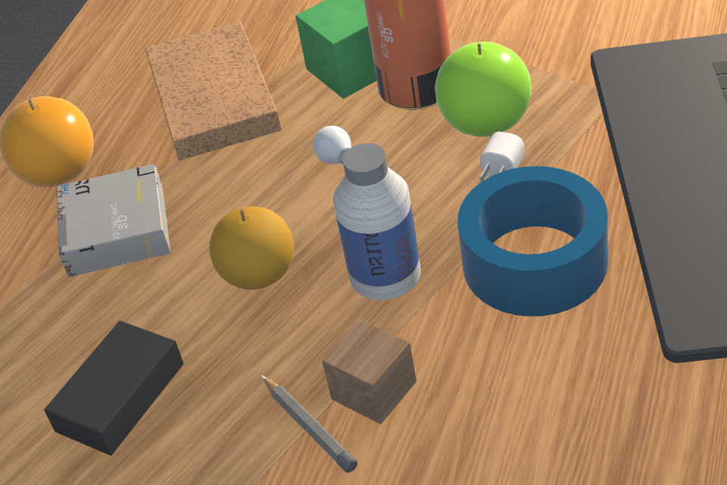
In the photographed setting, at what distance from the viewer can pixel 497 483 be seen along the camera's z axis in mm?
834

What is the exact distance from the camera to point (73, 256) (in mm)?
1008

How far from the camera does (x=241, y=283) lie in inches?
37.70

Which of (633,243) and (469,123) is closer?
(633,243)

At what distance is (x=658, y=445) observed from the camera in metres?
0.837

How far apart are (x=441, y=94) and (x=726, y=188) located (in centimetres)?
23.5

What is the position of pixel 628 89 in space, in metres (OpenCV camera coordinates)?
(0.219, -0.127, 1.073)

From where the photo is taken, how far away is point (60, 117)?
106.2cm

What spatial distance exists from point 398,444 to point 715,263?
0.864 ft

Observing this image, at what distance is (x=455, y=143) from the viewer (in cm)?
107.2

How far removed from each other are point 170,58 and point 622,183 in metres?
0.429

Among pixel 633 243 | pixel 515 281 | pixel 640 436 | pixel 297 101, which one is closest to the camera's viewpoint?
pixel 640 436

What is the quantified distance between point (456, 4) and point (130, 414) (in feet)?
1.722

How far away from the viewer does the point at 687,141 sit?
1019 mm

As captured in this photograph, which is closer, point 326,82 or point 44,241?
point 44,241

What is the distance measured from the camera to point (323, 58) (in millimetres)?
1124

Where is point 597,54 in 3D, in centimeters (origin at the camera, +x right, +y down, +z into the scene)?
(20.0, -16.0, 111.0)
